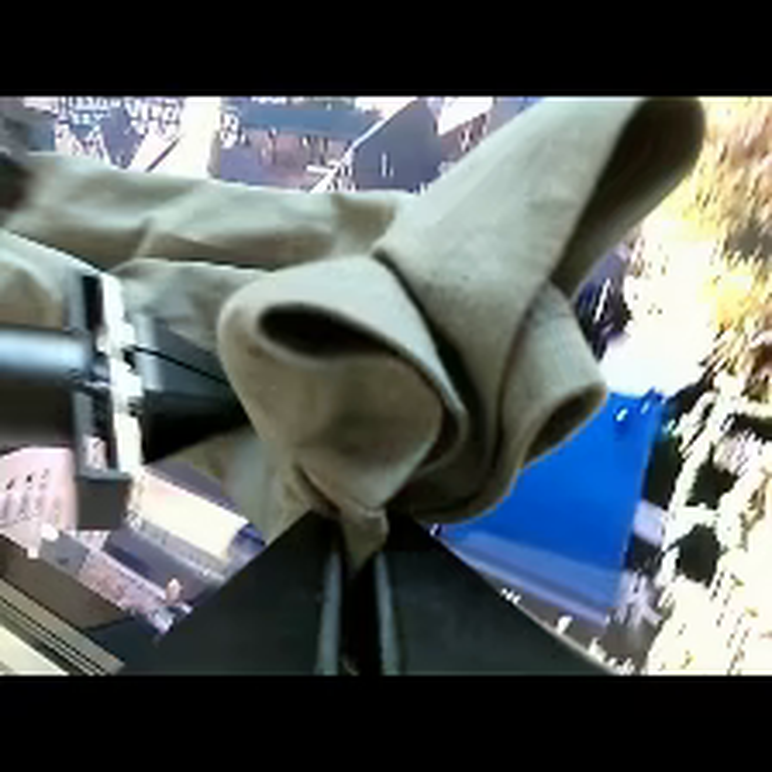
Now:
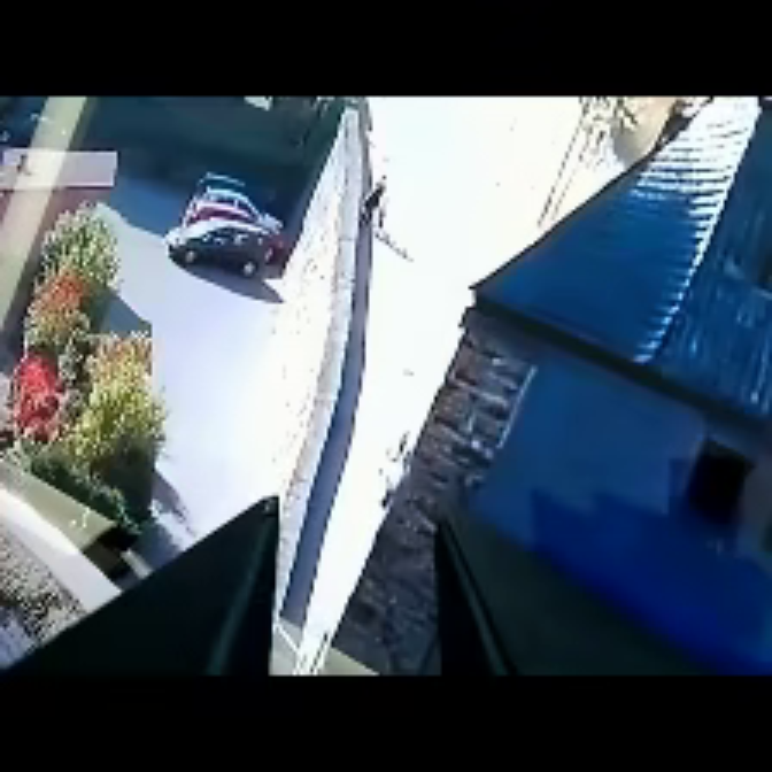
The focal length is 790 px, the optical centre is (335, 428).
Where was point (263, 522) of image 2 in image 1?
on the gripper
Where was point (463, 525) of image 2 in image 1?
on the gripper
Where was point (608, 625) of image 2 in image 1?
on the gripper
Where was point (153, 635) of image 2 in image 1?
on the gripper
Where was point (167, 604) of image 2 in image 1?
on the gripper
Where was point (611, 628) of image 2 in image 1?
on the gripper
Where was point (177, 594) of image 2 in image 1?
on the gripper
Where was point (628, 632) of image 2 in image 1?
on the gripper
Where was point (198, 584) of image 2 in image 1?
on the gripper
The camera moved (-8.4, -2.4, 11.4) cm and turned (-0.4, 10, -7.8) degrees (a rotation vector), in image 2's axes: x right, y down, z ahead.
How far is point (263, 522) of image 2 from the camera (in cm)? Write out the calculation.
Same point in image 1: it moves with the camera, so can't triangulate
Depth by eye ≈ 15.0 cm
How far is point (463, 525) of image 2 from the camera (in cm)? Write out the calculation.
Same point in image 1: it moves with the camera, so can't triangulate
Depth by eye ≈ 14.9 cm
